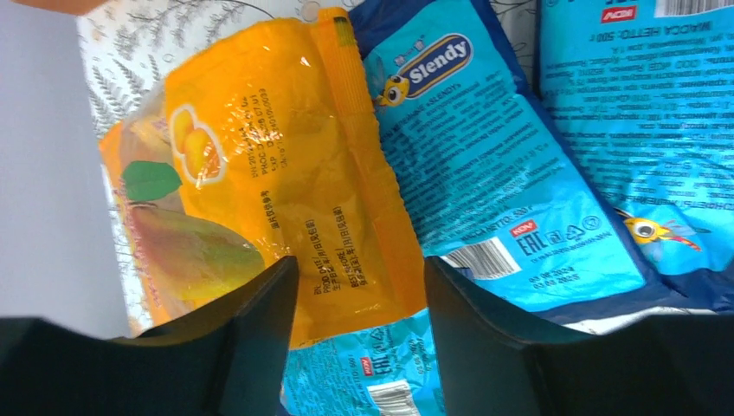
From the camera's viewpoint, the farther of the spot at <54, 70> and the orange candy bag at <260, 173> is the spot at <54, 70>.
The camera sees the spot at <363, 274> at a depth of 13.9 cm.
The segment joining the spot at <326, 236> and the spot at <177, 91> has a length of 8.5 cm.
